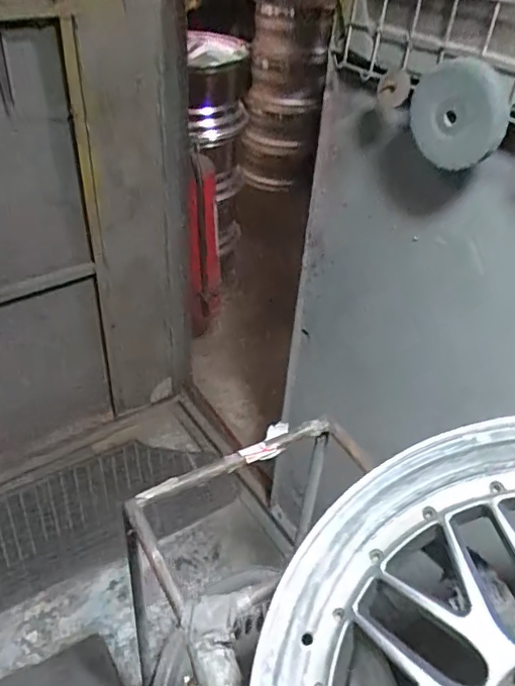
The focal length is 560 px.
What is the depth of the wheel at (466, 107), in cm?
69.4
